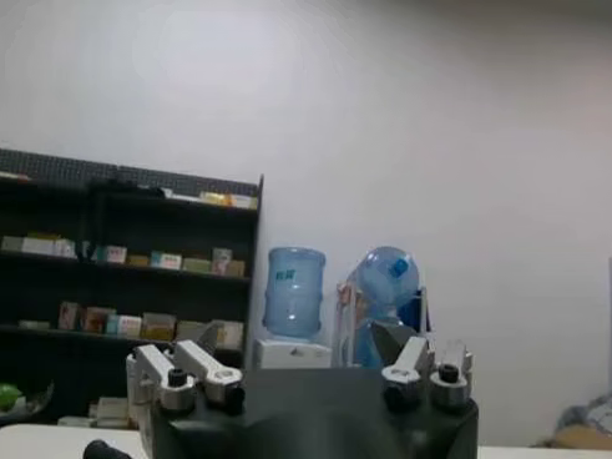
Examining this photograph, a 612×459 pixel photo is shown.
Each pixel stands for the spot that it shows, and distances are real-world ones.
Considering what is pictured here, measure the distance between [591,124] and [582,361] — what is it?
1.472m

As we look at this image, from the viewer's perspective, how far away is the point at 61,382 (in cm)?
178.5

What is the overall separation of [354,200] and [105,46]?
158.0 centimetres

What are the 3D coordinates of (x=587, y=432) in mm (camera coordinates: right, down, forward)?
(1412, 1017, 2120)

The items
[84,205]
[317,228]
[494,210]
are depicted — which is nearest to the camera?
[84,205]

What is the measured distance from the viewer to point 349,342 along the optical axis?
73.48 inches

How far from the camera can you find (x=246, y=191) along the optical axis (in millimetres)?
2145

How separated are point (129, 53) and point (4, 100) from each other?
26.45 inches

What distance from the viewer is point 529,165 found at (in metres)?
2.569

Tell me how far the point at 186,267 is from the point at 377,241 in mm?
1036

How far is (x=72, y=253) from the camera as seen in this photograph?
5.677 feet

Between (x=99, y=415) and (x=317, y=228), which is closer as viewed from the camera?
(x=99, y=415)

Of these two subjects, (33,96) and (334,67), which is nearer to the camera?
(33,96)

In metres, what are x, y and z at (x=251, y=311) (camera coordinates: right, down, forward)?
(-0.279, 0.411, 2.048)

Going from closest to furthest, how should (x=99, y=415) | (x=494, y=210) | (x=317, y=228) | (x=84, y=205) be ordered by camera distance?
(x=99, y=415), (x=84, y=205), (x=317, y=228), (x=494, y=210)

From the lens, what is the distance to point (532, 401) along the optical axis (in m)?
2.322

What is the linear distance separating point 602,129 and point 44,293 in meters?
3.392

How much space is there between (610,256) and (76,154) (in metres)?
3.124

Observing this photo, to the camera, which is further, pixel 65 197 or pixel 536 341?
pixel 536 341

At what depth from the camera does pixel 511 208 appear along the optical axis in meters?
2.498

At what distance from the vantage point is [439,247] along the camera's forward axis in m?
2.362

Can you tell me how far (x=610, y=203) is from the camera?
265.1 centimetres

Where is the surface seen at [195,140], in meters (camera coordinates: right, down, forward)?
(-0.593, -0.474, 2.153)
